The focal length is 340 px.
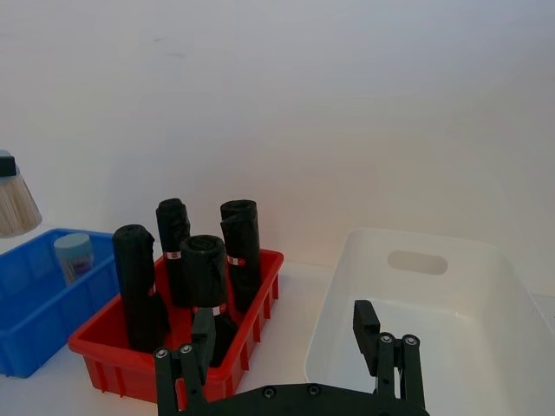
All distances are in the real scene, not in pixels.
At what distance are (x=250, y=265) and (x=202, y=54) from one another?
33.7 cm

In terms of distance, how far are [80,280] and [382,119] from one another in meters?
0.473

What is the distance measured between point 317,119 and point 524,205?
32.0 centimetres

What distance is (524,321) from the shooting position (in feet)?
1.108

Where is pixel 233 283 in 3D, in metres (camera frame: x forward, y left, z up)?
(0.466, 0.058, -0.103)

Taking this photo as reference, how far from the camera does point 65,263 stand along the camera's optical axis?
51.6cm

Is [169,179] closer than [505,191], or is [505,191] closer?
[505,191]

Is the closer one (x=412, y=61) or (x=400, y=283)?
(x=412, y=61)

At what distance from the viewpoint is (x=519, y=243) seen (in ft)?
1.646

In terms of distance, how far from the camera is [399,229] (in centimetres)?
54.6

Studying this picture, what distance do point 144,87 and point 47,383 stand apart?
453mm

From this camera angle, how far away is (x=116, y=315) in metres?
0.405

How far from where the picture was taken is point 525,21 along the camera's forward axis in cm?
40.5

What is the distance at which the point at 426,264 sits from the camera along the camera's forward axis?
474mm

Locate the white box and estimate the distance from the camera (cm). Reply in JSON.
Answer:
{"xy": [434, 303], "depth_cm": 47.9}

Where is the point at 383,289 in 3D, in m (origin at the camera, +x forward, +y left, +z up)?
(0.498, -0.157, -0.118)

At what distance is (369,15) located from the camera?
44.8 cm

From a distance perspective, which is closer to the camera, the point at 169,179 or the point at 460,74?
the point at 460,74
